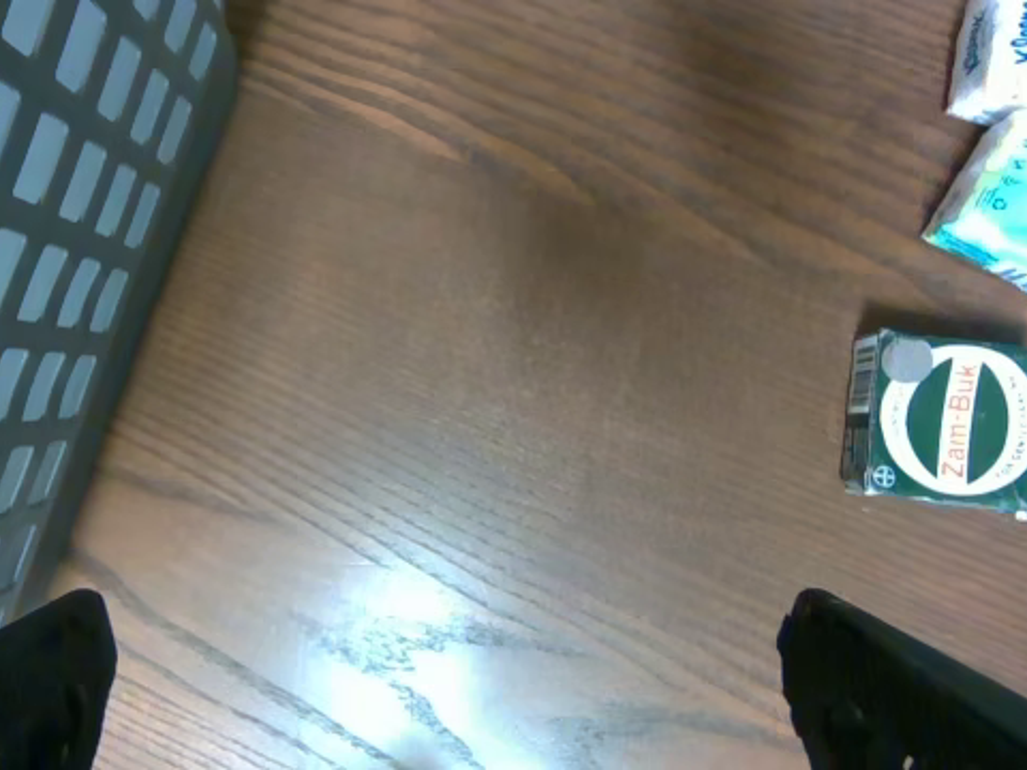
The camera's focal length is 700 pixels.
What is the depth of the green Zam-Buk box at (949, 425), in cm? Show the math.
True size ≈ 6.1 cm
Edge pixels: (940, 504), (960, 340)
Apparent size = √((960 − 940)² + (504 − 340)²) = 165 px
Distance = focal length × true size ÷ apparent size = 700 × 6.1 ÷ 165 = 25.9 cm
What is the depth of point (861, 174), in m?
0.288
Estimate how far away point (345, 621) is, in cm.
30.6
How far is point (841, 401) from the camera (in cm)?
28.4
